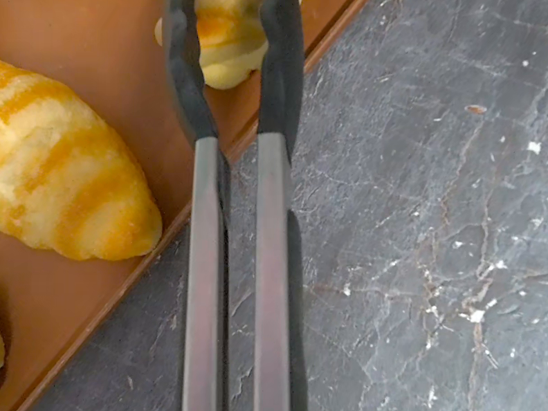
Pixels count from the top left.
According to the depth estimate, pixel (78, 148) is 18.9 centimeters from the camera.
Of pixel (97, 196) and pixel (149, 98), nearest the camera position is pixel (97, 196).
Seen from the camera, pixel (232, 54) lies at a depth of 17.5 centimeters.
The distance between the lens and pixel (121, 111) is 22.8 centimeters.
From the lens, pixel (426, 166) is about 19.4 centimeters away.
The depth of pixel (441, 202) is 19.1 centimeters.
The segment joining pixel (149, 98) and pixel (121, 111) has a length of 1.6 centimeters.
